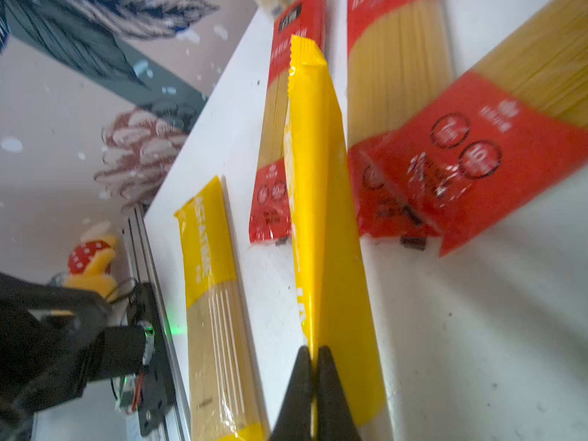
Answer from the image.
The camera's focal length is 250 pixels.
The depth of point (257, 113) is 36.0 centimetres.
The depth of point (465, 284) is 15.2 centimetres.
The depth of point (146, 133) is 52.8 centimetres.
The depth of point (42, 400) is 27.6 centimetres.
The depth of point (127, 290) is 50.3 centimetres.
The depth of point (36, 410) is 27.4 centimetres.
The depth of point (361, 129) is 20.3 centimetres.
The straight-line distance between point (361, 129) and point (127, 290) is 51.6 centimetres.
